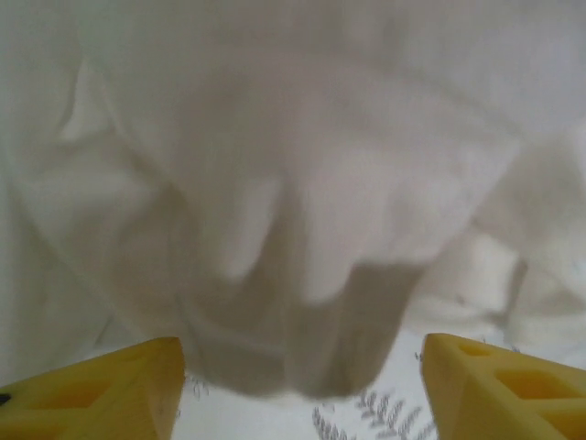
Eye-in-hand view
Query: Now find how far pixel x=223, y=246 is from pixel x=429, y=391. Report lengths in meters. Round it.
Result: 0.08 m
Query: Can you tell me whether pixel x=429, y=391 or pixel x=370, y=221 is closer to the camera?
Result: pixel x=429, y=391
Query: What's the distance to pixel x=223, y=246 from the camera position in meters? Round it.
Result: 0.13 m
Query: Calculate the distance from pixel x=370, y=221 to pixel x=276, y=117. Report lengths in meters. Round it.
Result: 0.05 m
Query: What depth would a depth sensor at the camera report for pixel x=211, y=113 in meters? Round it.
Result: 0.14 m
